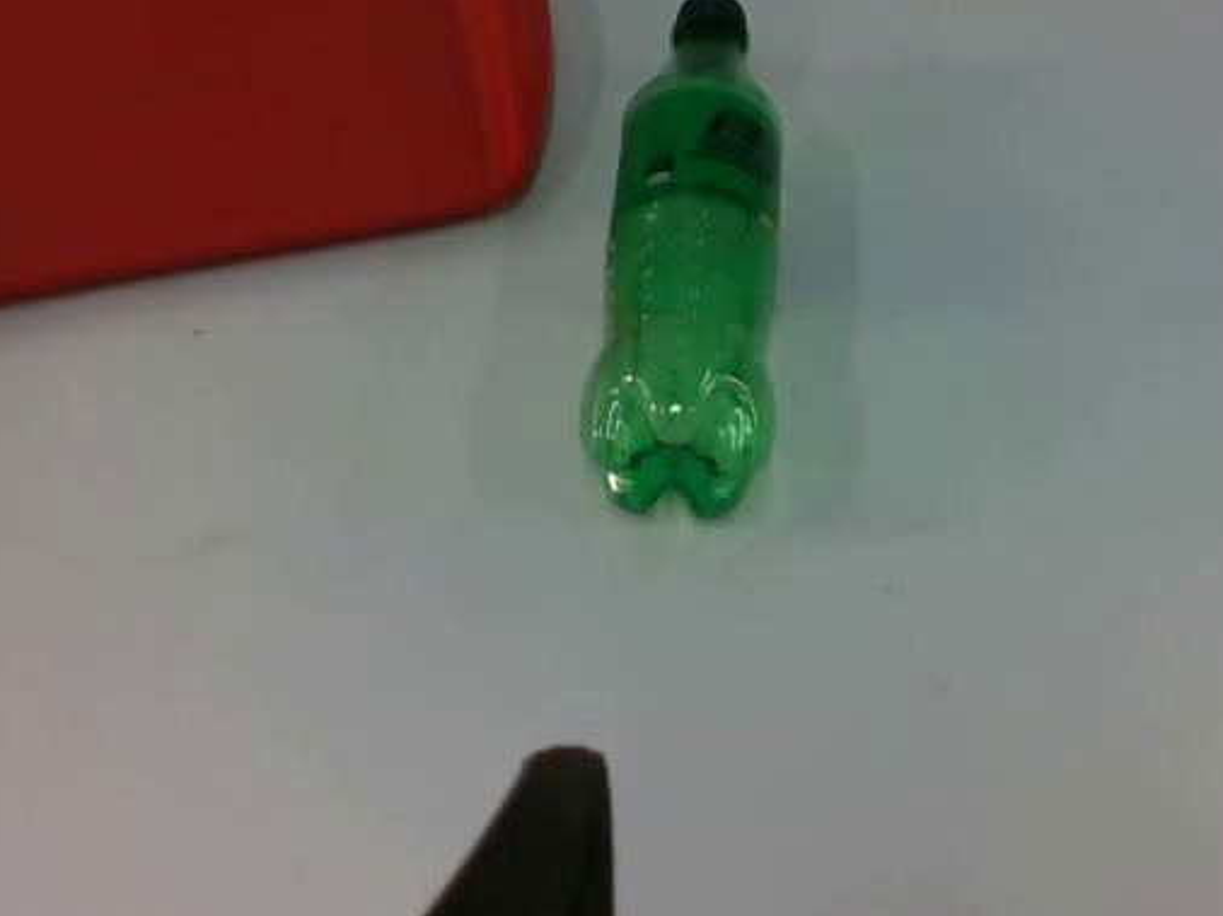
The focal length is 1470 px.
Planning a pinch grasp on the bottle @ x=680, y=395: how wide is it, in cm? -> 5.8 cm.
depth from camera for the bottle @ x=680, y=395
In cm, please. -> 45.4 cm.
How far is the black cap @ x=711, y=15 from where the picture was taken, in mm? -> 595 mm.
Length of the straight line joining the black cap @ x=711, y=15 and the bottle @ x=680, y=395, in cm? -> 21.1 cm.
